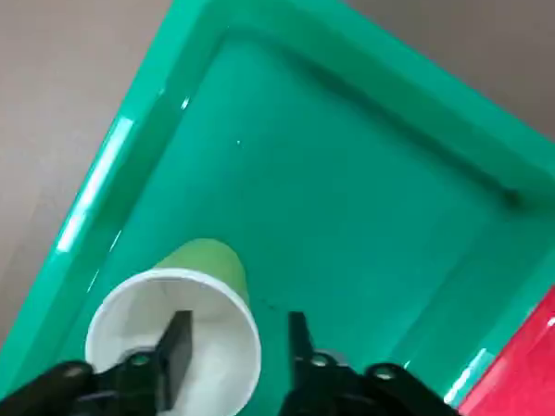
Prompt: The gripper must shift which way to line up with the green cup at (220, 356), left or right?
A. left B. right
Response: A

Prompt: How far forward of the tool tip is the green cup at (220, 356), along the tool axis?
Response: 8 millimetres.

